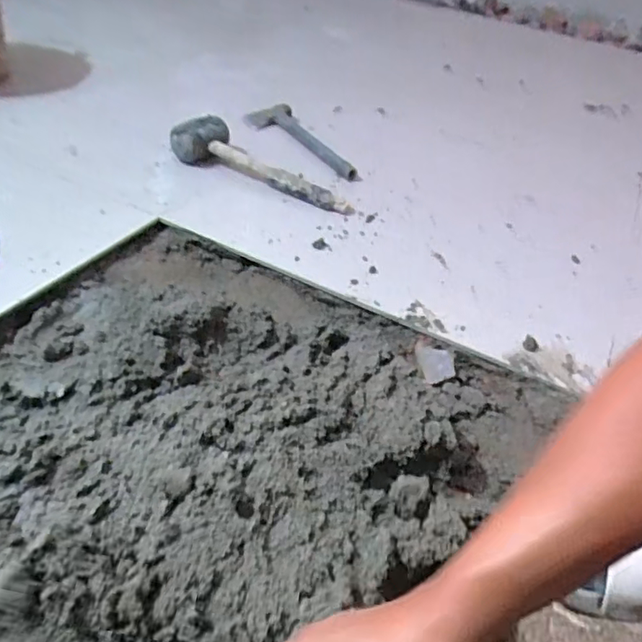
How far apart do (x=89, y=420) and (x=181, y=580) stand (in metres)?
0.203

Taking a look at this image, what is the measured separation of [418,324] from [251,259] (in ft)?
0.773

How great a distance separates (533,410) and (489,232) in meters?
0.341

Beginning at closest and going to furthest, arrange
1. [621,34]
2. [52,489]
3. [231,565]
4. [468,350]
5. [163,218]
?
1. [231,565]
2. [52,489]
3. [468,350]
4. [163,218]
5. [621,34]

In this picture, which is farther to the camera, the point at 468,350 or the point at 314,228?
the point at 314,228

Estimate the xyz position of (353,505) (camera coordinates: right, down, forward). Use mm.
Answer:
(27, 151, 443)

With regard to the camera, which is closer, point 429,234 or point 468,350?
point 468,350

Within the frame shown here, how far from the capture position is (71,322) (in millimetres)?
603

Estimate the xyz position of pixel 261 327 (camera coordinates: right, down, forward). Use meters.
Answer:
(-0.068, 0.008, 0.620)

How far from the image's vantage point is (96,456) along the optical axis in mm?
484

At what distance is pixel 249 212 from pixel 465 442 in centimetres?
44.5

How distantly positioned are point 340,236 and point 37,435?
451 mm

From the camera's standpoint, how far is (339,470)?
457mm

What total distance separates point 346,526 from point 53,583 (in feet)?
0.691

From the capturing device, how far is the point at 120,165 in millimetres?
869

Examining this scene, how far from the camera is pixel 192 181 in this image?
2.757 ft

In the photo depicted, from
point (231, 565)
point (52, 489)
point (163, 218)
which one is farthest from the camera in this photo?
point (163, 218)

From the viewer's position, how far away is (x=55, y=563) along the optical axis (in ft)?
1.217

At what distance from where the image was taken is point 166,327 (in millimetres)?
577

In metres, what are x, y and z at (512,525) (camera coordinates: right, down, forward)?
(0.098, 0.105, 0.279)

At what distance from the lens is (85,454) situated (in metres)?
0.484

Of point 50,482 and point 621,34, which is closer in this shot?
point 50,482

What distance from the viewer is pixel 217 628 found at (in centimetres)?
37.4
